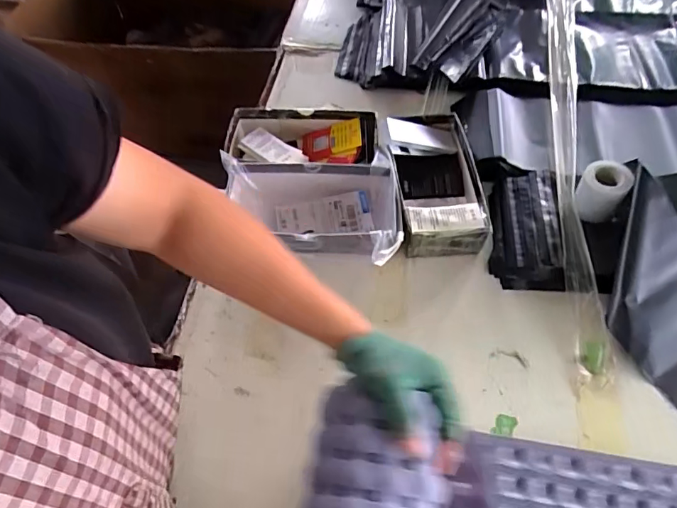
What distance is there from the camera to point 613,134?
2.222 feet

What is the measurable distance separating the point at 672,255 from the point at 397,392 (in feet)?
1.280

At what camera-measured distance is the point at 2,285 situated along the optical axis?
0.213 m

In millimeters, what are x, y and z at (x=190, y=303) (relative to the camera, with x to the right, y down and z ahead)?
(-189, 62, 591)

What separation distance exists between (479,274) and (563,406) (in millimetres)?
175

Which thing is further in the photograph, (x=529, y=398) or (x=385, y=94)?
(x=385, y=94)

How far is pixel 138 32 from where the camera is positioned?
134.7cm

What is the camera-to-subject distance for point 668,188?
0.617 meters

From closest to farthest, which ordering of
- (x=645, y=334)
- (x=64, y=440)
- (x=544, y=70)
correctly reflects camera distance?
(x=64, y=440) < (x=645, y=334) < (x=544, y=70)

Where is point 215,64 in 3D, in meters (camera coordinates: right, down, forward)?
(-0.310, -0.479, 1.158)

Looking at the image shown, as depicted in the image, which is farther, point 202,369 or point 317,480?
point 202,369

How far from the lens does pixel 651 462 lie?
0.483m

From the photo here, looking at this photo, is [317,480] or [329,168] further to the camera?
[329,168]

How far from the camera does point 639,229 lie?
21.73 inches

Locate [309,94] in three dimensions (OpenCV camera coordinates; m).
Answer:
(-0.051, -0.277, 0.800)

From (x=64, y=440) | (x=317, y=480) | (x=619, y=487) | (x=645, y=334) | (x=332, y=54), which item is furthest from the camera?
(x=332, y=54)

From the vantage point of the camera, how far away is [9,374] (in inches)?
8.54

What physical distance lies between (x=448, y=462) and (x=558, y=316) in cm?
25.8

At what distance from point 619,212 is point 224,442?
542 mm

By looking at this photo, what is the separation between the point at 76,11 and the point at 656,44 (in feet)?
4.255

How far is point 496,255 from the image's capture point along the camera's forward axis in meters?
0.607

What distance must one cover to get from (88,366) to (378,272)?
1.260ft

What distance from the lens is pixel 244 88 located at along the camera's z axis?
1.198 m
